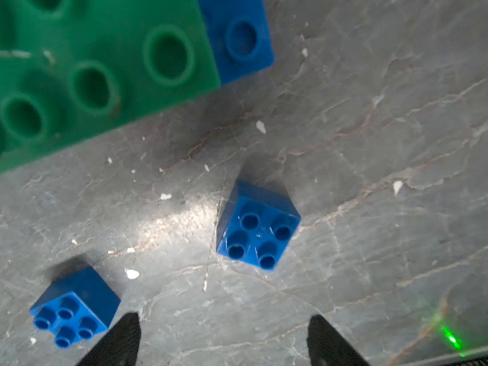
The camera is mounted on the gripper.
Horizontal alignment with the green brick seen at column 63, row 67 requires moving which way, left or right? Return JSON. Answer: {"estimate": "left"}
